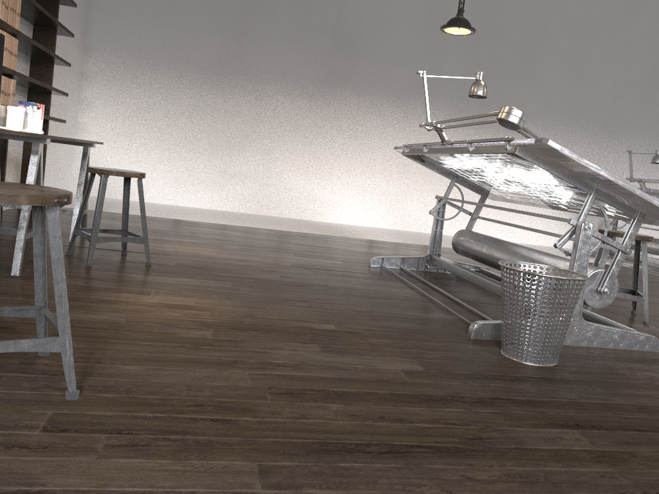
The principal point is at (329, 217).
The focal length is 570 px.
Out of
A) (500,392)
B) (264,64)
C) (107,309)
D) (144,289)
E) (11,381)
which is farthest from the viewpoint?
(264,64)

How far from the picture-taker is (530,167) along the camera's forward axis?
113 inches

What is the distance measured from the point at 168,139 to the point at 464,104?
3.93m

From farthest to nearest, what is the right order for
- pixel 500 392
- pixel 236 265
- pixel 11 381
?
pixel 236 265 → pixel 500 392 → pixel 11 381

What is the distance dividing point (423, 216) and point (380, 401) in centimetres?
622

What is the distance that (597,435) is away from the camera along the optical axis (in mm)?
1655

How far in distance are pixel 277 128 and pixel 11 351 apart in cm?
609

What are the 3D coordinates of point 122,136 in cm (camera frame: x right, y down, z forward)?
(-252, -99, 694)

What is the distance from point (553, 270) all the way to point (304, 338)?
1.50m

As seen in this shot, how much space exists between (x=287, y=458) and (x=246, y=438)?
0.13 m

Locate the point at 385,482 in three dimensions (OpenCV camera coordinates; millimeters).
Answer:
(122, 583, 1250)

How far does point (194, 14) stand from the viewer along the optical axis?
22.8 ft

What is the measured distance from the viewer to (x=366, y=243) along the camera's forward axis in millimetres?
5677

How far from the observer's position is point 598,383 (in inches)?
84.2

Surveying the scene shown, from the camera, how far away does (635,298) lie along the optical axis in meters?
3.41

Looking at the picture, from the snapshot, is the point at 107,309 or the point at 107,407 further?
the point at 107,309

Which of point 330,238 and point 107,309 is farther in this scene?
point 330,238

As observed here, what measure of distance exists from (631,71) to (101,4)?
7.18 m

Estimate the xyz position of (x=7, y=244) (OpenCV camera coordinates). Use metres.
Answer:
(-1.87, 0.16, 3.32)

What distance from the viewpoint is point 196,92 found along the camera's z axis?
23.1 ft

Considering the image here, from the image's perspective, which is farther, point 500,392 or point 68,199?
point 500,392

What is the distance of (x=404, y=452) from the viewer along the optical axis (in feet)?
4.60

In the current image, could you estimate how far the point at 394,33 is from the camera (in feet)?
24.5
